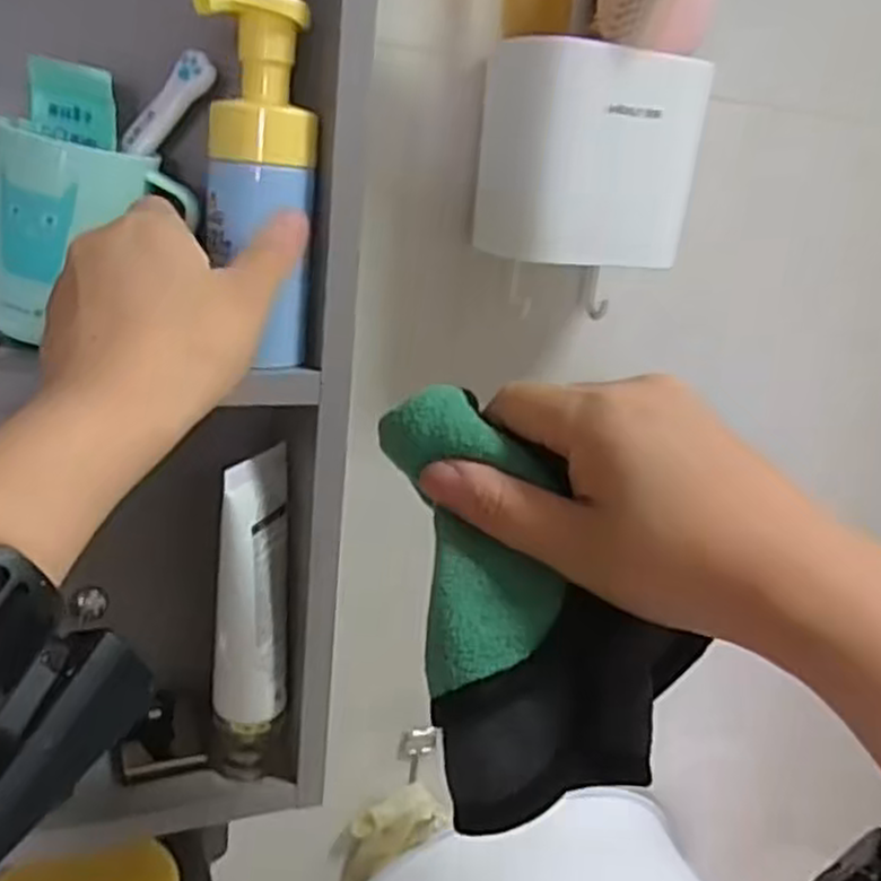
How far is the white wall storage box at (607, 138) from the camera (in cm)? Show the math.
Edge pixels: (479, 149), (698, 149)
True size: about 12.5 cm
Apparent size = 698 - 479 = 219 px
Focal length: about 850 px
Depth = focal length * true size / apparent size = 850 * 12.5 / 219 = 48.5 cm
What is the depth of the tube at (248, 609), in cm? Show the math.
Edge pixels: (250, 458), (248, 780)
True size: about 16.9 cm
Apparent size = sqrt((250 - 248)^2 + (780 - 458)^2) = 322 px
Depth = focal length * true size / apparent size = 850 * 16.9 / 322 = 44.6 cm
